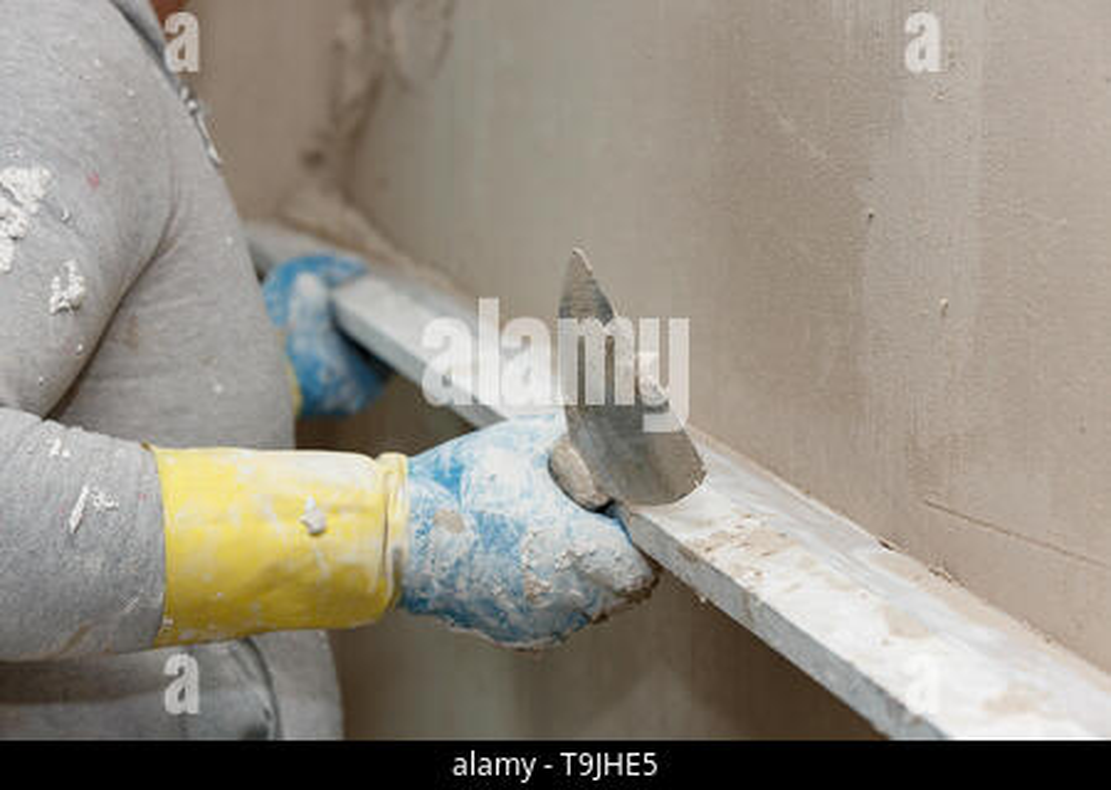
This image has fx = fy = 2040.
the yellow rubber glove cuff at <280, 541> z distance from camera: 103.8 cm
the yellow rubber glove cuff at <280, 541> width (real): 9.1 cm
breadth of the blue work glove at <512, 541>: 11.8 cm
